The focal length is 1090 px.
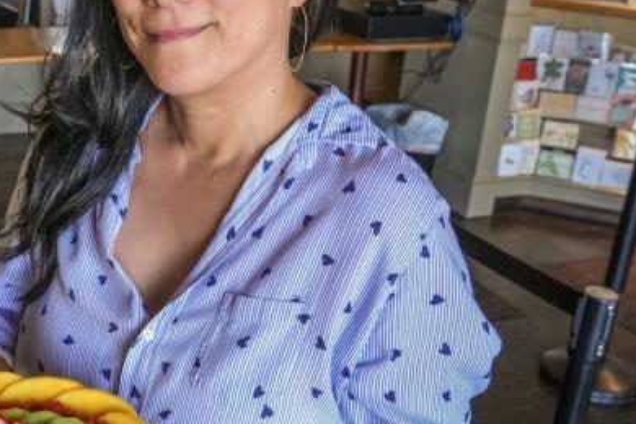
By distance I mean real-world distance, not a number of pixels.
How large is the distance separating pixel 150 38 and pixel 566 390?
4.33 feet

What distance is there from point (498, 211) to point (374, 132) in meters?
4.42

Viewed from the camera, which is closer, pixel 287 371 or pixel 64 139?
pixel 287 371

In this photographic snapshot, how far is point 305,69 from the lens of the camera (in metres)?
5.19

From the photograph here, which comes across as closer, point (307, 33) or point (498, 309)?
point (307, 33)

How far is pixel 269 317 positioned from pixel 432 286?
162mm

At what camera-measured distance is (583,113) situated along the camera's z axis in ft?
18.0

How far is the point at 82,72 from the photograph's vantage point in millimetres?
1335

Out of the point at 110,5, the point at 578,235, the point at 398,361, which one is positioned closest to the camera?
the point at 398,361

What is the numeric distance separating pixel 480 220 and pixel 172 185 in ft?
13.9

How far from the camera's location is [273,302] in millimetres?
1097

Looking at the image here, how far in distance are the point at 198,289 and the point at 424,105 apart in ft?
14.9

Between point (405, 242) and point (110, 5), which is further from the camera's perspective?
point (110, 5)

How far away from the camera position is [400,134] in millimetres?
5223

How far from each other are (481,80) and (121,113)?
4059mm

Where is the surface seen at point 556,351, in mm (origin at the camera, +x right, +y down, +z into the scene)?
(845, 505, 4074)

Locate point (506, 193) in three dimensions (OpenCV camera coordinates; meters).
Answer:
(0.91, -0.09, 5.57)

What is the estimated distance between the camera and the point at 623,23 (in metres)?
5.38

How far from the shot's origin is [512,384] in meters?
3.84

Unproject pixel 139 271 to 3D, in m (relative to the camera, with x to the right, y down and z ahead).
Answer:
(-0.21, 0.07, 1.24)

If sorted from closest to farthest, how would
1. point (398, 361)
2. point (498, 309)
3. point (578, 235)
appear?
point (398, 361) < point (498, 309) < point (578, 235)

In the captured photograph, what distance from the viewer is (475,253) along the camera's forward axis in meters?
1.97

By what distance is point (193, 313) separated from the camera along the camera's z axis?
1.14 meters
